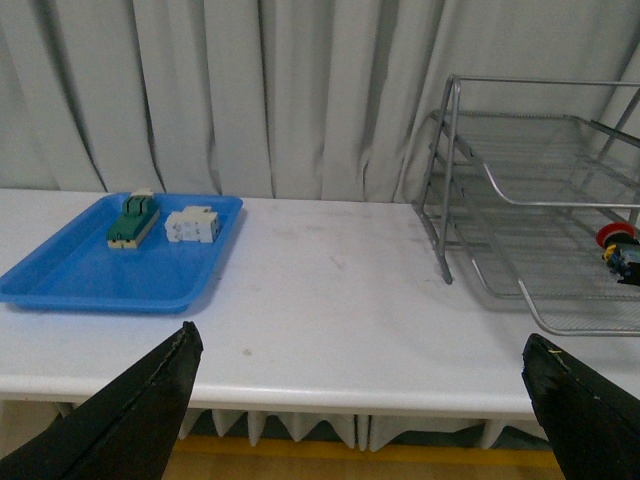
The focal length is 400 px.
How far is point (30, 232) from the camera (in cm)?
66.7
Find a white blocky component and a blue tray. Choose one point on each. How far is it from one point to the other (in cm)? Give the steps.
White blocky component: pixel (196, 224), depth ≈ 65.1 cm
Blue tray: pixel (72, 272), depth ≈ 57.6 cm
Gap across the image ≈ 17.5 cm
Depth gap = 65.1 − 57.6 = 7.5 cm
Total distance = √(gap across the image² + depth gap²) = √(17.5² + 7.5²) = 19.0 cm
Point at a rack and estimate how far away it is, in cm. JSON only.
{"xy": [572, 190], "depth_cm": 69.5}
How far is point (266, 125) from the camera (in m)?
0.716
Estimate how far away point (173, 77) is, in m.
0.666
